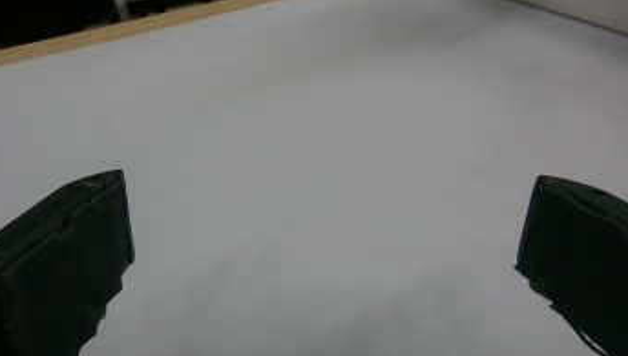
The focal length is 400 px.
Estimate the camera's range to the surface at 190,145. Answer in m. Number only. 0.244
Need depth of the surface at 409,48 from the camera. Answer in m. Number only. 0.344
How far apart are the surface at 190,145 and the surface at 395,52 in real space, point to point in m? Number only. 0.195
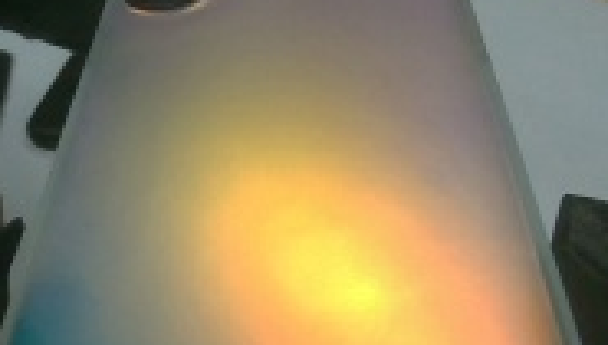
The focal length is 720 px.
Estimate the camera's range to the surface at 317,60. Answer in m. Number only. 0.114
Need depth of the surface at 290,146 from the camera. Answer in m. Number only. 0.098
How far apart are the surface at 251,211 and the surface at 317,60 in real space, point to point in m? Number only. 0.033
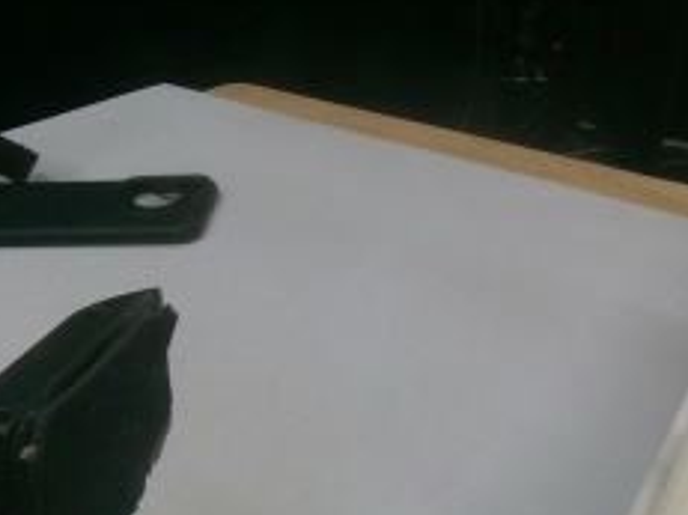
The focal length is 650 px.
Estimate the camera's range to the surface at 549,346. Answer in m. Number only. 0.295
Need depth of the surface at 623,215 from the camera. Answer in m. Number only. 0.403
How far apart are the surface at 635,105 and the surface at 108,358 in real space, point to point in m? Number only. 1.895
